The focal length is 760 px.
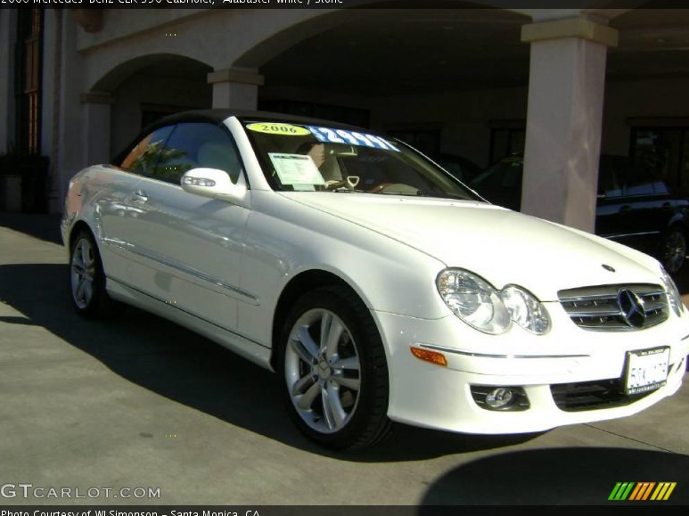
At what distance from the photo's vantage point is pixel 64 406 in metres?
3.82

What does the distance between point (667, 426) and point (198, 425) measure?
2478mm

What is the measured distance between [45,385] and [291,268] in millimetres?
1664

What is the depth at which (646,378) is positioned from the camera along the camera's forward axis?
321cm

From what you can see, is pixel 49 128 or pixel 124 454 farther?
pixel 49 128

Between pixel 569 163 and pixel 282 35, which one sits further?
pixel 282 35

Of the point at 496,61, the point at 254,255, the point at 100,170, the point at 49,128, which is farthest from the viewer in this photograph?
the point at 49,128

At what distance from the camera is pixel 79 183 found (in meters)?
5.80

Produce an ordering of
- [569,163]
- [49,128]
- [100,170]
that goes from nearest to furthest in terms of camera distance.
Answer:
[100,170]
[569,163]
[49,128]

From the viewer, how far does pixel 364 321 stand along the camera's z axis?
3124 mm

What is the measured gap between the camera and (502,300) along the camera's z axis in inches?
118

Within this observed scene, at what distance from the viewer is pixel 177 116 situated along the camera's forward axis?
5130 millimetres

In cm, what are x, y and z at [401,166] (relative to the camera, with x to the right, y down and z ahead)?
(35, -56, 464)

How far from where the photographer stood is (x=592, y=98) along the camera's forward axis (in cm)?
685

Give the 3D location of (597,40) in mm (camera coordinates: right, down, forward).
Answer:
(2228, -1914, 6713)

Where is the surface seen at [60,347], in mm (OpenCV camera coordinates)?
(-1834, 575, 4922)

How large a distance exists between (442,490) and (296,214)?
1414 mm

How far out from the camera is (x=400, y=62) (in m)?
14.3

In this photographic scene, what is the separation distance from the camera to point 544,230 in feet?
12.5

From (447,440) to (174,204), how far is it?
2.05 meters

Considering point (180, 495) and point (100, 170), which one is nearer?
point (180, 495)

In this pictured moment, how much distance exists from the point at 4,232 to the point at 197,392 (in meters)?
8.86

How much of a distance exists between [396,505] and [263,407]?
122cm
